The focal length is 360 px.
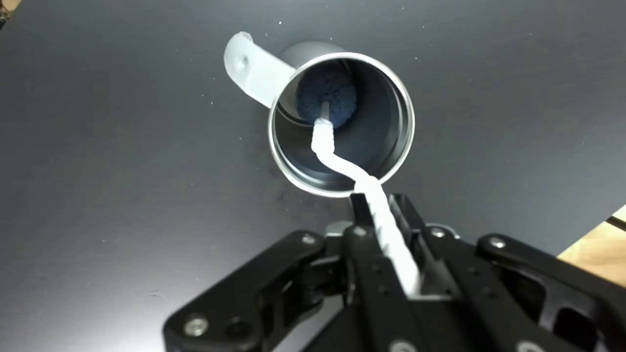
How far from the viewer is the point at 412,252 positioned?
0.137m

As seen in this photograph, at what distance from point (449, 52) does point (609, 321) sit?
38.8 cm

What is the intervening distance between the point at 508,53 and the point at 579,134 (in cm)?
14.8

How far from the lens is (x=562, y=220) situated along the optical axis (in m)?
0.499

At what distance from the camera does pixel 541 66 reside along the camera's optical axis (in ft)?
1.420

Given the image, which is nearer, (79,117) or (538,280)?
(538,280)

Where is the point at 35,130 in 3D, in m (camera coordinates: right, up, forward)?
(-0.337, 0.058, 0.434)

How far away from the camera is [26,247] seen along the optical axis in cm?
48.1

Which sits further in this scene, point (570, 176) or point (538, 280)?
point (570, 176)

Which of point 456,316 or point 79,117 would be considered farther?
point 79,117

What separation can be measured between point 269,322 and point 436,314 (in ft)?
0.146

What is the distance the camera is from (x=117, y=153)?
1.463 feet

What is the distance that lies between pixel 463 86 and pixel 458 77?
14 mm

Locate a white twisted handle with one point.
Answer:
[342,166]

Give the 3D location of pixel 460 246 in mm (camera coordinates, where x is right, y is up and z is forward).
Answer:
(49, -23, 120)

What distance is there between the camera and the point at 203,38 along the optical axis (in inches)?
16.11

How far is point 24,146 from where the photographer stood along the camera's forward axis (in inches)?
17.31

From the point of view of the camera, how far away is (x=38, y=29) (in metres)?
0.400
